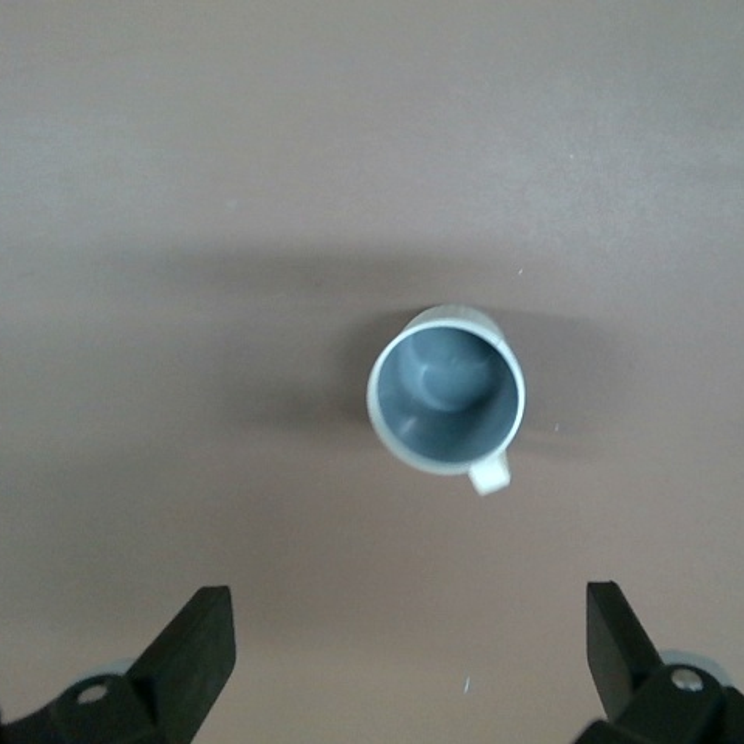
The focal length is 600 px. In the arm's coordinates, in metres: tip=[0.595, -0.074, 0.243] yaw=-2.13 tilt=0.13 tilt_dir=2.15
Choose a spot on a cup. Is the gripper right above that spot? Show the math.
Cup: pixel (445, 394)
Where the gripper would land: (451, 380)
Error right in the image ≈ -0.004 m
Error up in the image ≈ -0.009 m
Image right, in the arm's axes = (cos(yaw), sin(yaw)) = (cos(-2.13), sin(-2.13)) = (-0.531, -0.848)
Image up, in the arm's axes = (-sin(yaw), cos(yaw)) = (0.848, -0.531)
Move = error right · image right + error up · image up = -0.004 · (-0.531, -0.848) + (-0.009) · (0.848, -0.531) = (-0.006, 0.008) m
Goal = tip + move = (0.595, -0.074) + (-0.006, 0.008) = (0.589, -0.066) m
Length of the move = √((-0.006)² + 0.008²) = 0.010 m
Lined up (within 0.02 m)? 0.010 < 0.02, so yes
